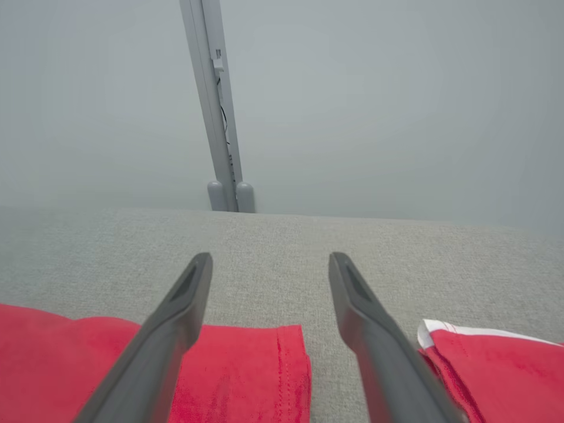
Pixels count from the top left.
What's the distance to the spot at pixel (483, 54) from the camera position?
Looks like 48.0cm.
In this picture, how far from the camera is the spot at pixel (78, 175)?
71.5cm, roughly.
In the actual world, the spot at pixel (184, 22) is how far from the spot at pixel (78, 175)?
Looks like 47.1cm.
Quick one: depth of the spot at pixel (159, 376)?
It's 6.1cm away.
